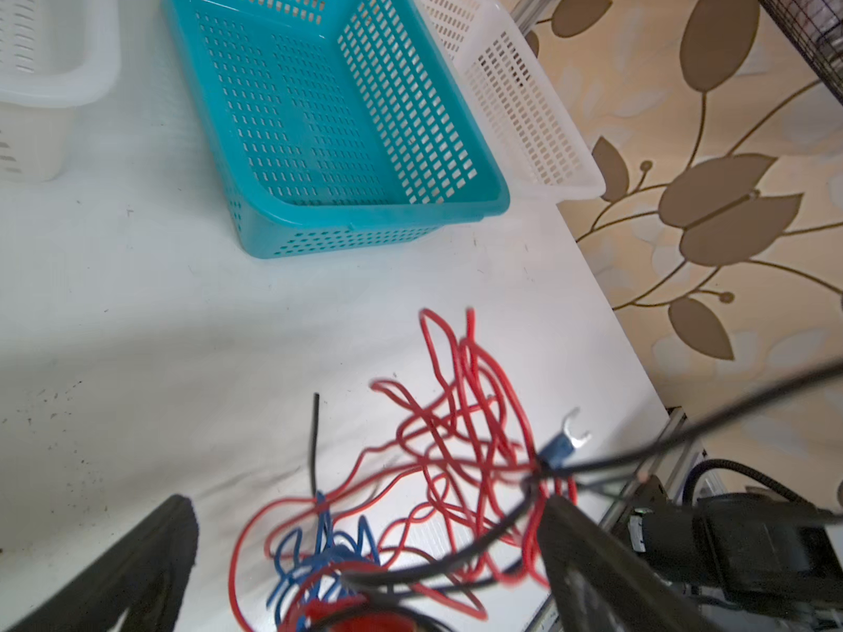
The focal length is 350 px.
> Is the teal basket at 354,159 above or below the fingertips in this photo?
above
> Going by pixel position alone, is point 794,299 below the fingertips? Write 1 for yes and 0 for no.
0
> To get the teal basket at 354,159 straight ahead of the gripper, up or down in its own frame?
up
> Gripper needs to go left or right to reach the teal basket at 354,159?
left
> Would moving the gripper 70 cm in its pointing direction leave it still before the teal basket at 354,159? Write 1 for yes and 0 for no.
0
